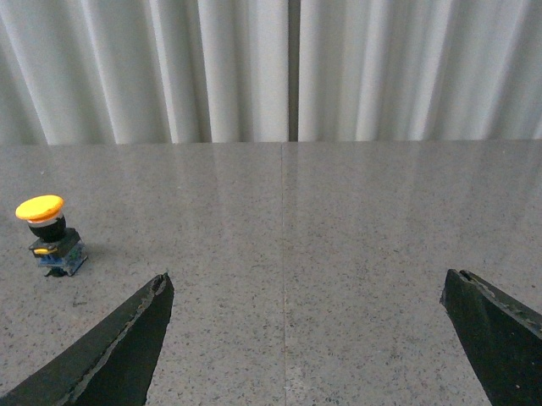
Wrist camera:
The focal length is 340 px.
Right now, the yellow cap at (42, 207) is 11.7 in from the gripper tips.
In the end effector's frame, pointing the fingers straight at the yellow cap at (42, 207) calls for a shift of 8.5 in to the left and 3.3 in down.
